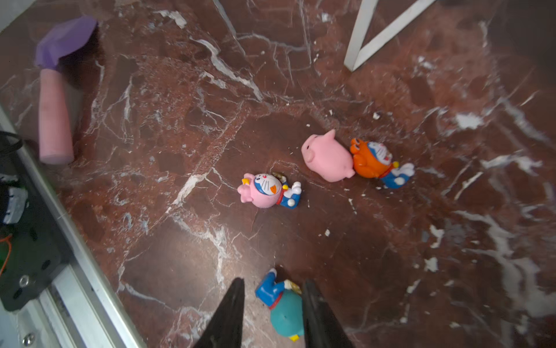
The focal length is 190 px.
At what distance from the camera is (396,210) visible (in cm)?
17.0

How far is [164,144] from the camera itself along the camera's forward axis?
8.46 inches

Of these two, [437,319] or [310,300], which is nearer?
[310,300]

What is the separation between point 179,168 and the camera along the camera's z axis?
206mm

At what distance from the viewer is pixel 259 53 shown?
22.3cm

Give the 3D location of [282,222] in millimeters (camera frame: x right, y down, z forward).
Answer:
(10, 41, 181)

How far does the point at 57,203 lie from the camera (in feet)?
0.713

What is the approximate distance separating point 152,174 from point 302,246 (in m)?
0.168

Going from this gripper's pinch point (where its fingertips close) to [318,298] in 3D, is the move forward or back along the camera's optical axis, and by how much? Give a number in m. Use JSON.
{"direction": "back", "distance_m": 0.018}

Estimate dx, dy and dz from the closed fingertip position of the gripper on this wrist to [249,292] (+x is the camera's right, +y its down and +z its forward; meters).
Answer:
(-0.018, 0.046, 0.078)

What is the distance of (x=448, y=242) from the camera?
160 mm

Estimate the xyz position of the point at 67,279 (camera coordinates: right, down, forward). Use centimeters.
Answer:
(-20.4, 9.8, 19.6)

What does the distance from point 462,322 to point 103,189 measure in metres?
0.345

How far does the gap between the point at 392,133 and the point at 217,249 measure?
0.194 meters

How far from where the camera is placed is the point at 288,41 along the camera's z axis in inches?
8.72

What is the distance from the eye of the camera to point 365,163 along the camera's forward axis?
156mm

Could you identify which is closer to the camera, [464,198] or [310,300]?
[310,300]

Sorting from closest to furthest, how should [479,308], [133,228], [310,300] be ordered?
[310,300]
[479,308]
[133,228]

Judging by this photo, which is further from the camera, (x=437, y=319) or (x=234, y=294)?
(x=437, y=319)

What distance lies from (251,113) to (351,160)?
0.110 meters

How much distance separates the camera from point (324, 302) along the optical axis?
7.6 cm

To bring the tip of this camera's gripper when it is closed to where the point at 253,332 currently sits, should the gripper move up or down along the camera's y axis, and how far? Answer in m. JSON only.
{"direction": "down", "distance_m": 0.074}

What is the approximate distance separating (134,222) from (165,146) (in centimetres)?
8.0

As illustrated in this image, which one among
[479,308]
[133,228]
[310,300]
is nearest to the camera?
[310,300]

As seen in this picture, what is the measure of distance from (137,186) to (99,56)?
0.184 meters

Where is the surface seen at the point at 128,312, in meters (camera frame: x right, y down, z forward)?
(-0.133, 0.120, 0.182)

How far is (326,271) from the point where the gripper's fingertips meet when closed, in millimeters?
92
